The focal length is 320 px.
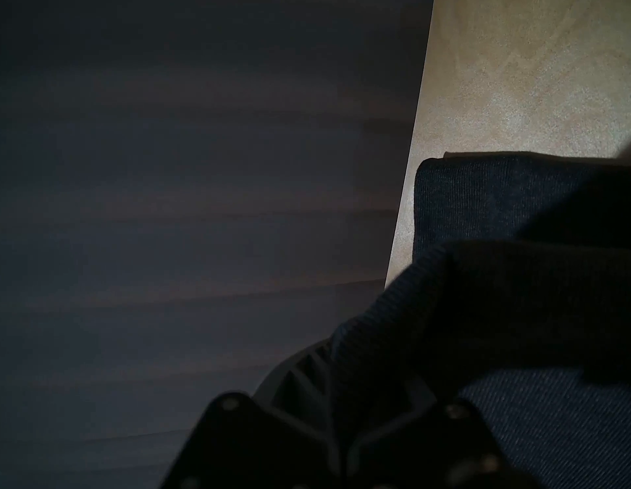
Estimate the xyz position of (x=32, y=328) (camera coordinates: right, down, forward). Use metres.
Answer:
(-0.697, 0.200, 0.698)

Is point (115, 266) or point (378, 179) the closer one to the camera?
point (115, 266)

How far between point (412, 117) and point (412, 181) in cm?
61.2

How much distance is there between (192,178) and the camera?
68.1 cm

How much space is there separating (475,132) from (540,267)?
0.116 metres

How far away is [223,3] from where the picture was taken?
1.842 ft

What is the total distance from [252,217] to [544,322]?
0.700m

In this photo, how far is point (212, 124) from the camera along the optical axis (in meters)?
0.647

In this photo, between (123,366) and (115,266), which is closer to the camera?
(115,266)

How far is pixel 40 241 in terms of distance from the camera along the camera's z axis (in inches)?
24.90

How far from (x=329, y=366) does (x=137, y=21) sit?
2.315 feet

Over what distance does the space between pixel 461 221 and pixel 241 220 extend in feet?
2.103

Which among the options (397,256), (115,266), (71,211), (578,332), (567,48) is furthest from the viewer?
(115,266)

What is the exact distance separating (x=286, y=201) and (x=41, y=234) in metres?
0.540

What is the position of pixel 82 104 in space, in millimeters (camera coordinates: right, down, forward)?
(-441, -263, 557)

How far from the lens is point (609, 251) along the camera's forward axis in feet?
0.304

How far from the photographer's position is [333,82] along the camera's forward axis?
2.236ft

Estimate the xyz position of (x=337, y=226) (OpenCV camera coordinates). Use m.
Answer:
(0.057, -0.047, 0.840)

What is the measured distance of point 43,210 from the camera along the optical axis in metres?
0.611

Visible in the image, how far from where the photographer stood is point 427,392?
3.10 inches

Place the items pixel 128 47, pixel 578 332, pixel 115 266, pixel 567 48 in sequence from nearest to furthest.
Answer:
pixel 578 332
pixel 567 48
pixel 128 47
pixel 115 266

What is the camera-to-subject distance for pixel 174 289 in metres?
0.774

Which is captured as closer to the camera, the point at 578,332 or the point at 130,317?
the point at 578,332
